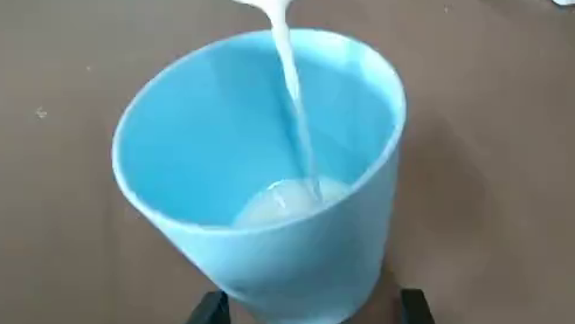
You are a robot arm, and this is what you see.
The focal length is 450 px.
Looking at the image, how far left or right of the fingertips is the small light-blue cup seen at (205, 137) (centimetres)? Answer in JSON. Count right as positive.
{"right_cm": -3.5}
